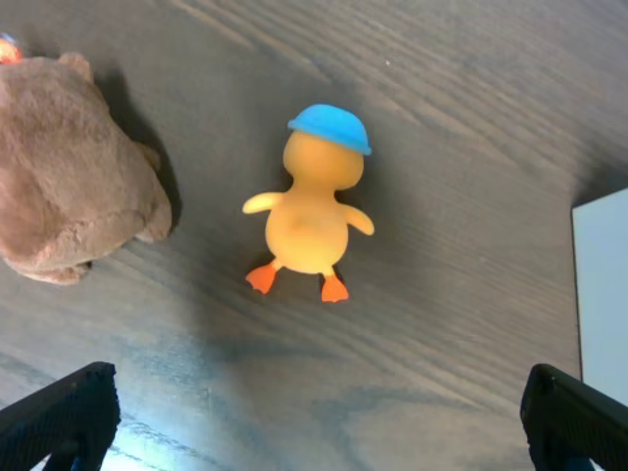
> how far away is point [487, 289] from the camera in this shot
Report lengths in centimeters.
30.0
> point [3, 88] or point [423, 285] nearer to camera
point [3, 88]
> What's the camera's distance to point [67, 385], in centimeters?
8.1
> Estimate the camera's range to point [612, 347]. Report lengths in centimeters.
27.6
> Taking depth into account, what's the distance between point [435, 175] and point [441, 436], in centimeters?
17.8
